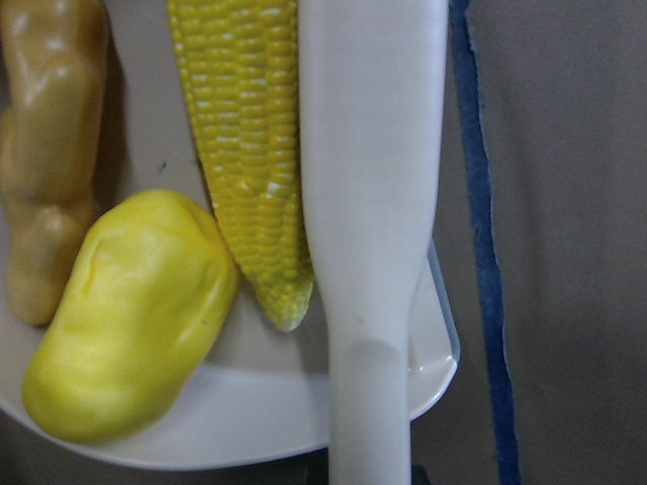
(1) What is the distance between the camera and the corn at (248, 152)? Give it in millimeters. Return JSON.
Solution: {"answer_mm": 142}
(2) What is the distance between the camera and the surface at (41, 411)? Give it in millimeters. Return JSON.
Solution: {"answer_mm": 149}
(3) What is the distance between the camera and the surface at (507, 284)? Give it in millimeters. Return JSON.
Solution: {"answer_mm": 200}
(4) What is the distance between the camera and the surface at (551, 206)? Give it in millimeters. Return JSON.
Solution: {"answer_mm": 190}
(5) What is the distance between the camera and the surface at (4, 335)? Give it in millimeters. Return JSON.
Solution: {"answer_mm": 179}
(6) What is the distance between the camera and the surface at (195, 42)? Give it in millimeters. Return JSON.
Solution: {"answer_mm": 133}
